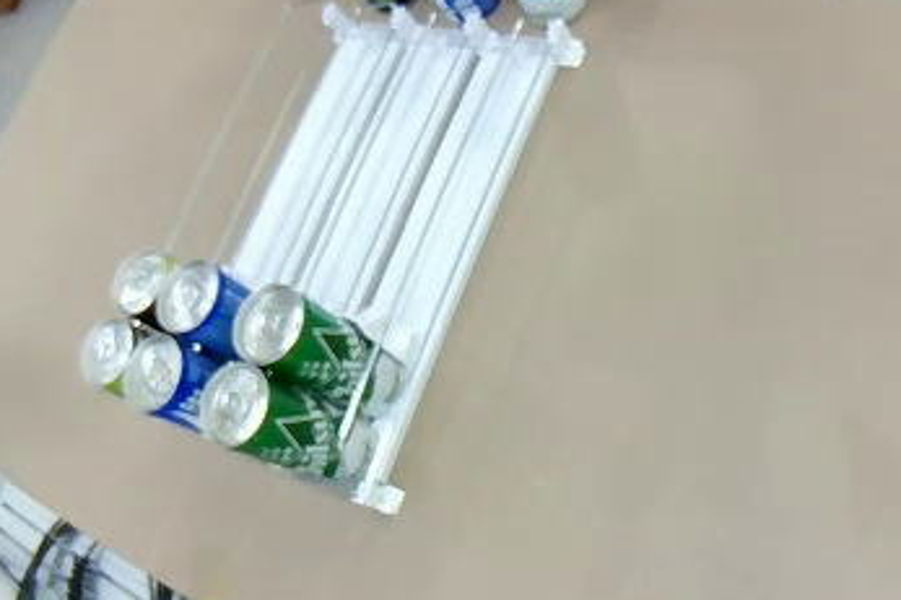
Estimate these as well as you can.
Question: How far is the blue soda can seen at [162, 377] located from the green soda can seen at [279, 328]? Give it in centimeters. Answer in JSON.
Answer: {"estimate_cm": 9.4}

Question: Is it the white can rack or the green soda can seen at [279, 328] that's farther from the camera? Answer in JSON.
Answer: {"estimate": "white can rack"}

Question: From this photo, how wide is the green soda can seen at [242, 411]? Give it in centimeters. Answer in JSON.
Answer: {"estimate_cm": 4.6}

